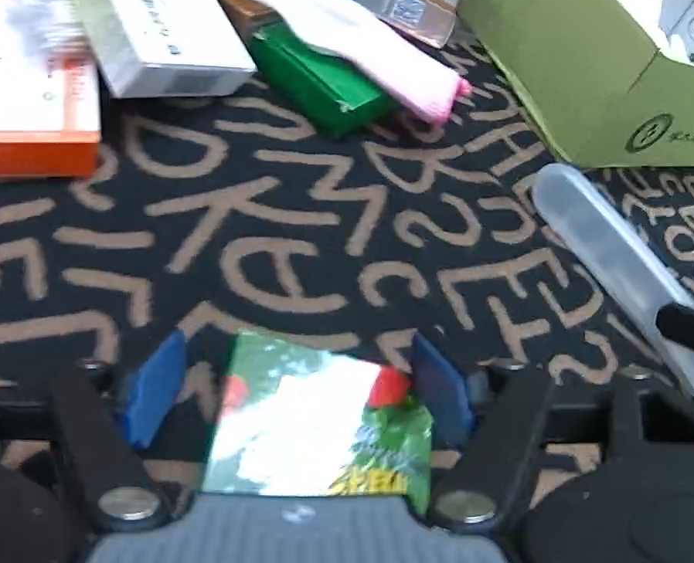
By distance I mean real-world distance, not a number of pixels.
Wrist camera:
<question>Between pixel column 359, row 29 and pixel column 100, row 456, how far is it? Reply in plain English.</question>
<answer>Roughly 223 millimetres in a straight line.</answer>
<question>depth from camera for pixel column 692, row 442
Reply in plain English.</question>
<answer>Roughly 75 millimetres.</answer>
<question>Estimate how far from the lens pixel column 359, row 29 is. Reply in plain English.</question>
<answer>Pixel column 359, row 29 sits about 241 millimetres away.</answer>
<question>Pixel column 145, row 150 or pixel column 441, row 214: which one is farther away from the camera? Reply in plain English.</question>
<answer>Pixel column 441, row 214 is the farther one.</answer>
